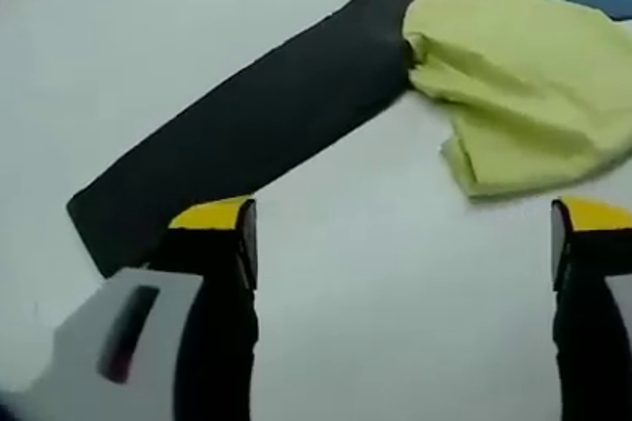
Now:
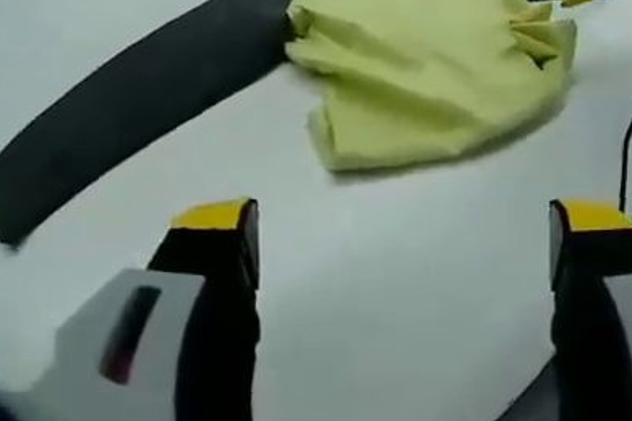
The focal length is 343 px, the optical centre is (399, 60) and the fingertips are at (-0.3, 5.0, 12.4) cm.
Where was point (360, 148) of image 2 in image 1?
[498, 175]
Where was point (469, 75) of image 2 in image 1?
[582, 101]
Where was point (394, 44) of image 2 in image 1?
[512, 71]
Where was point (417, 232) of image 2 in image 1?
[545, 250]
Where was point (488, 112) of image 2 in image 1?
[603, 138]
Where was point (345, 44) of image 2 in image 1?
[466, 71]
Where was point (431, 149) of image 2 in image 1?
[557, 175]
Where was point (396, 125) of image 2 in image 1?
[522, 152]
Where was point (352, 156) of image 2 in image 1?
[491, 182]
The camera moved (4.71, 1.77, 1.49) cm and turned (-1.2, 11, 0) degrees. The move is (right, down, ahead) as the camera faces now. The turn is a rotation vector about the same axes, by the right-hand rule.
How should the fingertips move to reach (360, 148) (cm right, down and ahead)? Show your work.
In image 1: (498, 175)
Lens distortion: too large to triangulate
Estimated depth ≈ 20.4 cm
Right of the camera ≈ -2.4 cm
Down from the camera ≈ 5.4 cm
From the fingertips = (right, down, depth) − fingertips = (-2.4, 5.4, 20.4) − (-0.3, 5.0, 12.4) = (-2.1, 0.4, 8.0) cm
Would the fingertips close on that exact spot? no
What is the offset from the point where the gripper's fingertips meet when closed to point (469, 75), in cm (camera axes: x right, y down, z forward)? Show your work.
In image 1: (582, 101)
Lens distortion: too large to triangulate
Estimated depth ≈ 28.0 cm
Right of the camera = (x − centre x) × depth ÷ focal length = (469 − 399) × 28.0 ÷ 343 = 5.7 cm
Down from the camera = (y − centre y) × depth ÷ focal length = (75 − 60) × 28.0 ÷ 343 = 1.2 cm
From the fingertips = (right, down, depth) − fingertips = (5.7, 1.2, 28.0) − (-0.3, 5.0, 12.4) = (6.0, -3.8, 15.6) cm
Would the fingertips close on that exact spot? no
